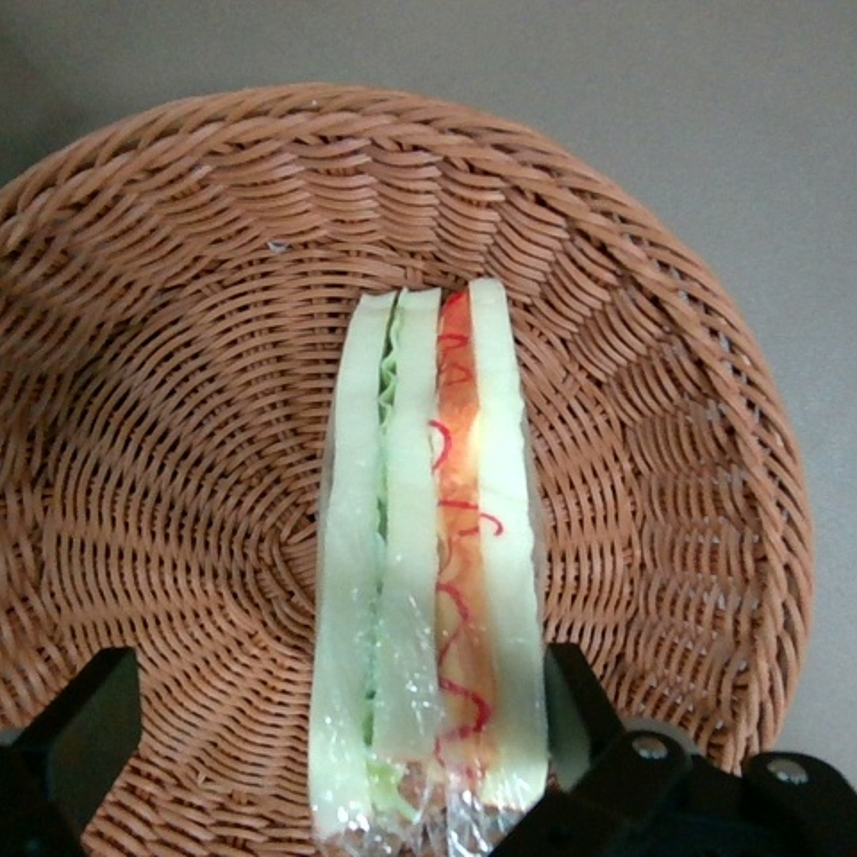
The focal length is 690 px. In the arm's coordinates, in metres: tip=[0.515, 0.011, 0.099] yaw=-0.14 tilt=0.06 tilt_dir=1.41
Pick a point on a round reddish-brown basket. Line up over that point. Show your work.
Round reddish-brown basket: at (131, 393)
Where the gripper would land: (387, 659)
Gap right in the picture ~ -0.093 m
Gap up in the picture ~ 0.061 m
Picture right, in the arm's axes = (cos(yaw), sin(yaw)) = (cos(-0.14), sin(-0.14)) = (0.990, -0.140)
Picture up, in the arm's axes = (-sin(yaw), cos(yaw)) = (0.140, 0.990)
Move = gap right * picture right + gap up * picture up = -0.093 * (0.990, -0.140) + 0.061 * (0.140, 0.990) = (-0.084, 0.073) m
Target = tip + move = (0.515, 0.011) + (-0.084, 0.073) = (0.431, 0.084) m
Length of the move = sqrt((-0.084)**2 + 0.073**2) = 0.111 m
Lined up to begin with (within 0.02 m)? 0.111 >= 0.02, so no
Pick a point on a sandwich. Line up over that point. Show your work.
Sandwich: at (436, 591)
Where the gripper would land: (387, 659)
Gap right in the picture ~ 0.011 m
Gap up in the picture ~ 0.019 m
Picture right, in the arm's axes = (cos(yaw), sin(yaw)) = (cos(-0.14), sin(-0.14)) = (0.990, -0.140)
Picture up, in the arm's axes = (-sin(yaw), cos(yaw)) = (0.140, 0.990)
Move = gap right * picture right + gap up * picture up = 0.011 * (0.990, -0.140) + 0.019 * (0.140, 0.990) = (0.014, 0.017) m
Target = tip + move = (0.515, 0.011) + (0.014, 0.017) = (0.529, 0.028) m
Length of the move = sqrt(0.014**2 + 0.017**2) = 0.022 m
Lined up to begin with (within 0.02 m)? 0.022 >= 0.02, so no
